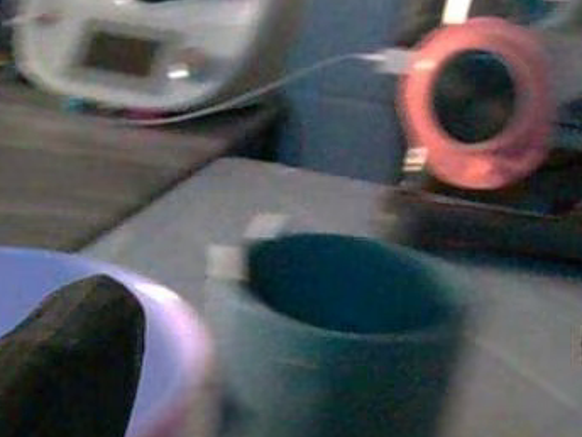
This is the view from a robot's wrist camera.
Input: Out of point x=51, y=227 and point x=32, y=36, which one is the farther away? Format: JSON
Output: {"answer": "point x=32, y=36"}
Input: Tell me the distance from the viewpoint to the dark blue cup at x=330, y=387. Give it in cm. Format: JSON
Output: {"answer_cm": 17.2}
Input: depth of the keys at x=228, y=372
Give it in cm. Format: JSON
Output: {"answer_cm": null}
